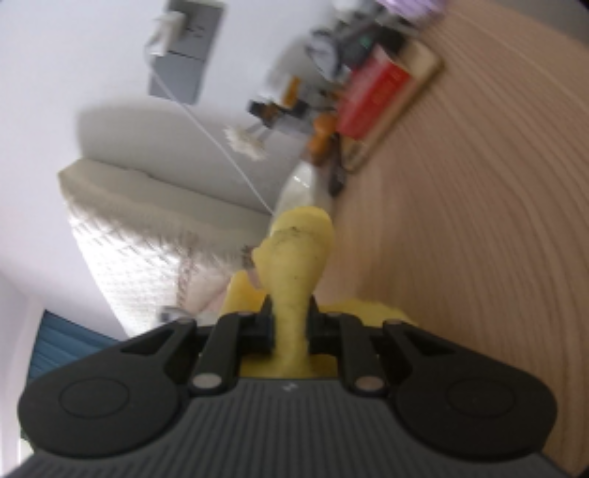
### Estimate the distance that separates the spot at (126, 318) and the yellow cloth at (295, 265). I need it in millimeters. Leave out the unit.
1163

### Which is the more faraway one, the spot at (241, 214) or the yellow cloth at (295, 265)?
spot at (241, 214)

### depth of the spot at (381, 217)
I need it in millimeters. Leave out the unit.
186

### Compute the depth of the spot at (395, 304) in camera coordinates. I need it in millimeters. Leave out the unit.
147

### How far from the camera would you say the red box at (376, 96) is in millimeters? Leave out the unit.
193

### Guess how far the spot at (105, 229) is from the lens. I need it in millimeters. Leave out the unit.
465

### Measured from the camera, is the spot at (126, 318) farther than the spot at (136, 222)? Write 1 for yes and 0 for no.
1

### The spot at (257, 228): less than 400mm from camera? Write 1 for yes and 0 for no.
0

